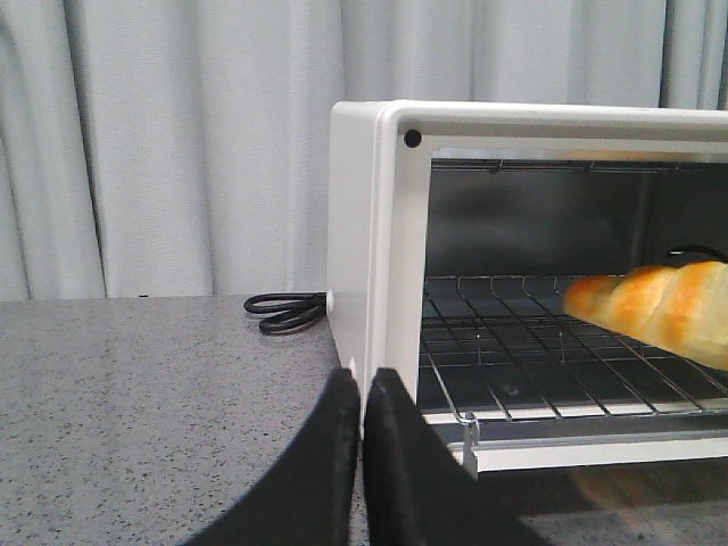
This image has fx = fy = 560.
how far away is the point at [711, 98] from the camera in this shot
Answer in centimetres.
68 centimetres
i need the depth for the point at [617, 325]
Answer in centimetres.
31 centimetres
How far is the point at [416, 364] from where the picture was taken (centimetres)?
28 centimetres
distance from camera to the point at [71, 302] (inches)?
23 inches
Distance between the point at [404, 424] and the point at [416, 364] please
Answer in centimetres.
20 centimetres
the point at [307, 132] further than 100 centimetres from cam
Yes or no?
no
